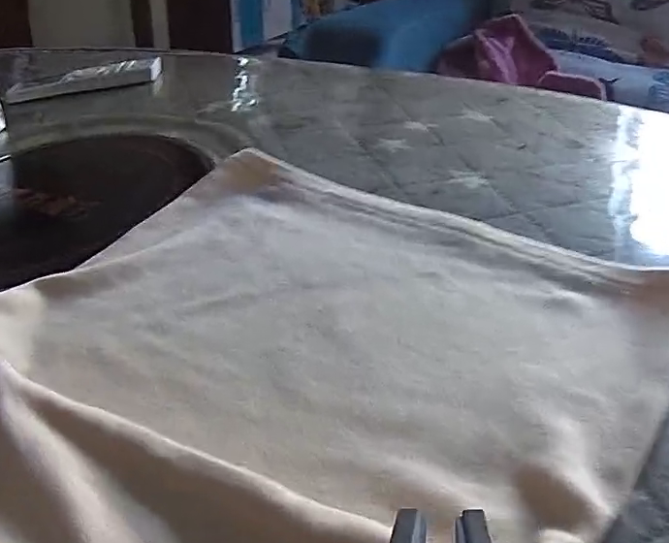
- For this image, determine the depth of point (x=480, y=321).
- approx. 0.292 m
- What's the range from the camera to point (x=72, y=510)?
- approx. 0.206 m
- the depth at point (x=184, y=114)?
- approx. 0.583 m
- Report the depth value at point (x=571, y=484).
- approx. 0.206 m
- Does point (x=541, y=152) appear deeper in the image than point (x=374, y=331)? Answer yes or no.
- yes
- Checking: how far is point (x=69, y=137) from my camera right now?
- approx. 0.567 m
